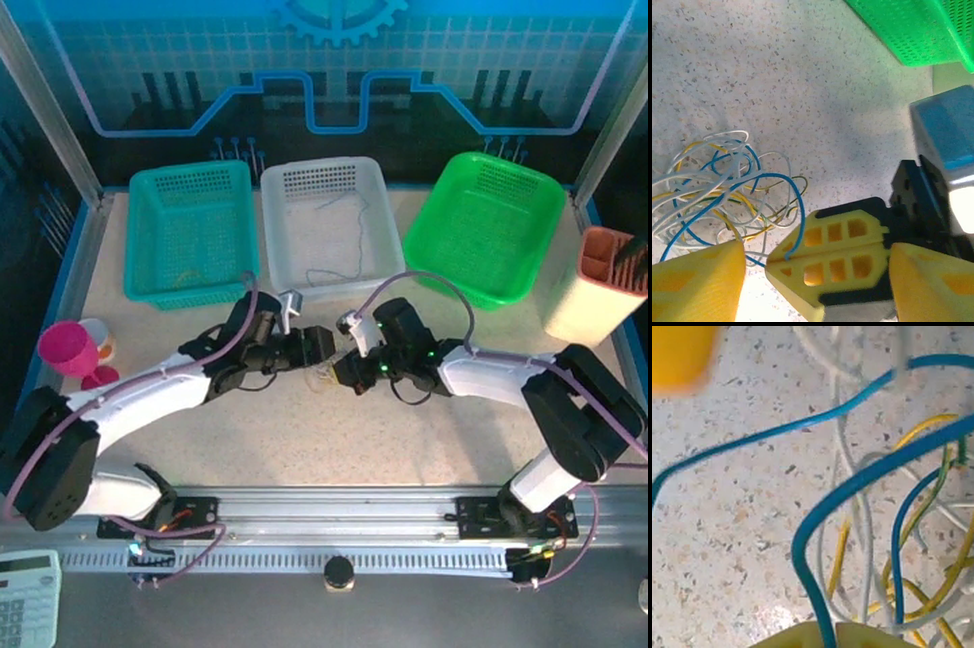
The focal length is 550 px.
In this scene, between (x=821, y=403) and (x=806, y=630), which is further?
(x=821, y=403)

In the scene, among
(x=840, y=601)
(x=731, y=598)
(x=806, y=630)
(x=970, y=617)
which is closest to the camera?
(x=806, y=630)

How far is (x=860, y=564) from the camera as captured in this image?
6.52 inches

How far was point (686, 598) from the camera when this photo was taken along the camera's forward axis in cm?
19.6

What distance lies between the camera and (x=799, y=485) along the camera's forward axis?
183 mm

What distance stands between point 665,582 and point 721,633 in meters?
0.032

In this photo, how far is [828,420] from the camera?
0.183 meters

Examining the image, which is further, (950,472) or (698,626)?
(698,626)

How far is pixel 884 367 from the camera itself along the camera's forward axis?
176mm

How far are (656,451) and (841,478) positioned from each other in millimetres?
86

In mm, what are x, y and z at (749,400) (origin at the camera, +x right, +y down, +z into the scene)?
(-24, -32, 203)

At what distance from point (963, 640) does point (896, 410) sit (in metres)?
0.070

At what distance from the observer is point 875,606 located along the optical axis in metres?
0.160

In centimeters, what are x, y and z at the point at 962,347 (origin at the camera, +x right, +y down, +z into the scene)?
(4.6, -4.3, 16.4)

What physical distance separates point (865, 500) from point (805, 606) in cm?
3.8

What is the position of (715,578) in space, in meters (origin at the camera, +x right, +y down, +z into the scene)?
(-0.033, 0.031, 0.192)

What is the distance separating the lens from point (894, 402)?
0.172 meters

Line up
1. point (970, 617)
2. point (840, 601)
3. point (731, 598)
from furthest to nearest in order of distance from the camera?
point (731, 598), point (840, 601), point (970, 617)

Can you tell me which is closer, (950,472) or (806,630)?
(806,630)

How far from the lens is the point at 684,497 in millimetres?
208

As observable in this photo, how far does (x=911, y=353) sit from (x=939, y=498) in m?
0.049

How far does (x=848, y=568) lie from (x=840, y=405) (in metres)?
0.054

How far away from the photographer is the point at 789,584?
17.6 cm
